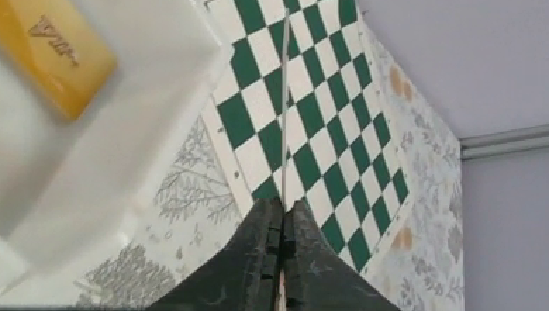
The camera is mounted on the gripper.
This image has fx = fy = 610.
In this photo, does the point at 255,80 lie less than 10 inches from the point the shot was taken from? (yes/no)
No
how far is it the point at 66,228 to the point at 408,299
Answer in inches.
Just about 19.7 inches.
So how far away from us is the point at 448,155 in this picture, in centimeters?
I'd say 90.1 centimeters.
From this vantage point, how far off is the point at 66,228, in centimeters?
It's 28.4 centimeters away.
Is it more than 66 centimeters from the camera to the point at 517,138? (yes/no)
Yes
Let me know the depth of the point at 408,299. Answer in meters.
Somewhere near 0.697 meters.
